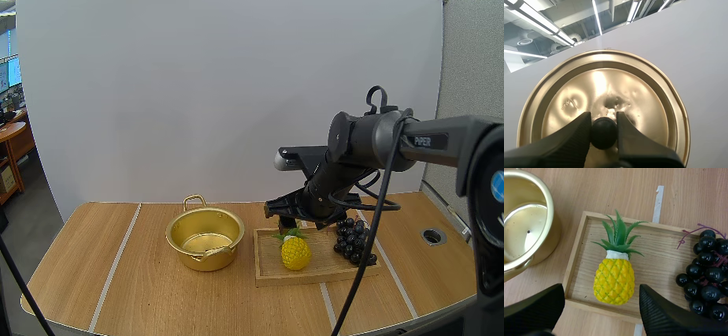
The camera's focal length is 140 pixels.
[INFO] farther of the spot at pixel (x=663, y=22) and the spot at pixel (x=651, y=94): spot at pixel (x=663, y=22)
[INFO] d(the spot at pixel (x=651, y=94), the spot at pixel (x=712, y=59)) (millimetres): 226
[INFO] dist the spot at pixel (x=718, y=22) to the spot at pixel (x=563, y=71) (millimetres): 361
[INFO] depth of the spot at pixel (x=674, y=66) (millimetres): 286
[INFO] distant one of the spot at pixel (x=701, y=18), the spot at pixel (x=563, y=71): spot at pixel (x=701, y=18)
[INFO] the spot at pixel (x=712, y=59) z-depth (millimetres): 287
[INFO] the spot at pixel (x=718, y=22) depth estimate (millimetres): 315
